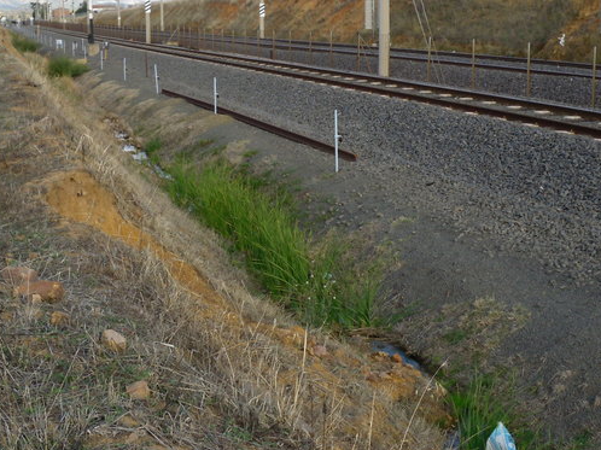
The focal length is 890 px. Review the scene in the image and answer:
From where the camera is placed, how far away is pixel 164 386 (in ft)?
16.2

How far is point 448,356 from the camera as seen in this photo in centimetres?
905

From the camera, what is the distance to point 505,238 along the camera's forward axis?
10978mm

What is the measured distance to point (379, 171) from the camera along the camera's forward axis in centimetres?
1524

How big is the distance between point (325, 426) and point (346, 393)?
228 centimetres

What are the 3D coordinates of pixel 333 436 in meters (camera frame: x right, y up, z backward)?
(0.20, -1.24, -5.24)

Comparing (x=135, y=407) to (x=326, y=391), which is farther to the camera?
(x=326, y=391)

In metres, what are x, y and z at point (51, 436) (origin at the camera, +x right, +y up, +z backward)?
(-1.13, -0.96, -4.13)

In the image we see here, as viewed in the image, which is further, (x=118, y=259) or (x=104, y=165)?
(x=104, y=165)

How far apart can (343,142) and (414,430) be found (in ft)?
37.4

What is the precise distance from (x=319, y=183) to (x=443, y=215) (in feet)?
11.9

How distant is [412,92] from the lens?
884 inches

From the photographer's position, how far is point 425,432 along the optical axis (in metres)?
6.91

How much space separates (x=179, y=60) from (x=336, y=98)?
20.1 m

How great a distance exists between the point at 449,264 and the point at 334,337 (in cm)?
196

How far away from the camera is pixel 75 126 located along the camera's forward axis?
1633 cm

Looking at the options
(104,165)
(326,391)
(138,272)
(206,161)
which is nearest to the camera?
(326,391)

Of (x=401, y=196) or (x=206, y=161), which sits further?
(x=206, y=161)

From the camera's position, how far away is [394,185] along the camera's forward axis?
47.0 feet

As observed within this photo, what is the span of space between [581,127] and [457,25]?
3565 cm

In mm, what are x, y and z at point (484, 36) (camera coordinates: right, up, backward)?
(9506, 9731, -45460)

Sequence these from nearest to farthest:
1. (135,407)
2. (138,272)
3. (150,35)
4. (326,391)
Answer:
(135,407) < (326,391) < (138,272) < (150,35)

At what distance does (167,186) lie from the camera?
17.7 meters
